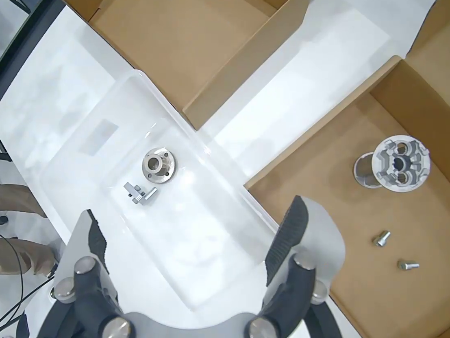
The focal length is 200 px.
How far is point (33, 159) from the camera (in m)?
0.376
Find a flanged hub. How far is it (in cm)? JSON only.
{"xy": [158, 165], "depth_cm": 29.2}
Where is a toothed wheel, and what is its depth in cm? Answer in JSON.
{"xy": [403, 164], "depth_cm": 18.2}
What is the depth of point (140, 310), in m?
0.317
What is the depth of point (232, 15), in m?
0.290
